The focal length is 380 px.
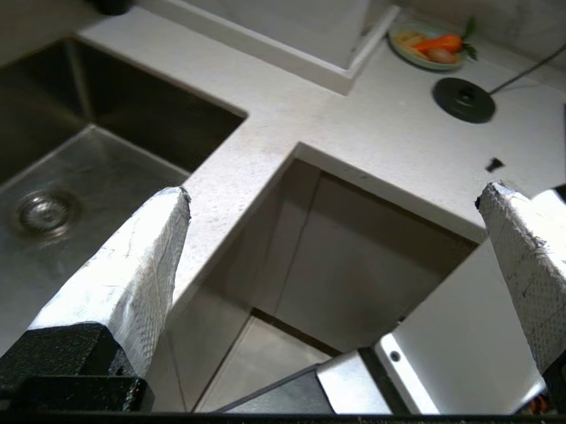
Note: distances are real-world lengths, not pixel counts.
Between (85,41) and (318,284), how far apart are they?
727 mm

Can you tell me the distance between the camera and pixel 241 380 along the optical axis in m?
1.25

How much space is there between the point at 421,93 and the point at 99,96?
677 millimetres

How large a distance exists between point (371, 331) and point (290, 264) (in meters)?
0.30

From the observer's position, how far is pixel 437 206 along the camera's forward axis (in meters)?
0.62

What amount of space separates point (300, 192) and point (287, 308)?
0.52m

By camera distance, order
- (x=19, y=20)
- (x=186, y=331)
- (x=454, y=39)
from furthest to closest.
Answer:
(x=454, y=39), (x=19, y=20), (x=186, y=331)

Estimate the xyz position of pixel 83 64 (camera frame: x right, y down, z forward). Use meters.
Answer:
(-0.391, -0.290, 0.775)

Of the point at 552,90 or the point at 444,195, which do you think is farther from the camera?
the point at 552,90

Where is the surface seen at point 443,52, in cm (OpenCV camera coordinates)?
(37.0, -36.7, 86.4)

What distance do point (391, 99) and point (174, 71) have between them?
1.398ft

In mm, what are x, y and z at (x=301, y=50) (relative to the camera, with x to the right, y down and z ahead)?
(38, -314, 748)

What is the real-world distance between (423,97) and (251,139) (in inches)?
15.95

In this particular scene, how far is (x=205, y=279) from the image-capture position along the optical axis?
55.6 centimetres

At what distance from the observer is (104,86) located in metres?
0.79

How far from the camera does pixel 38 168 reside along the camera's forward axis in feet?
2.63

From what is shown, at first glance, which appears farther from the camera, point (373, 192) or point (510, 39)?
point (510, 39)

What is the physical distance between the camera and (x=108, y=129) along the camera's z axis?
87.9 cm

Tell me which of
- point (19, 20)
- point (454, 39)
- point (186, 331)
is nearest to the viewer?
point (186, 331)

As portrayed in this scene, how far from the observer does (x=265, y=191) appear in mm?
588

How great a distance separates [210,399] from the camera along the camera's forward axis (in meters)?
1.20

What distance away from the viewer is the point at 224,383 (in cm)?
123.2
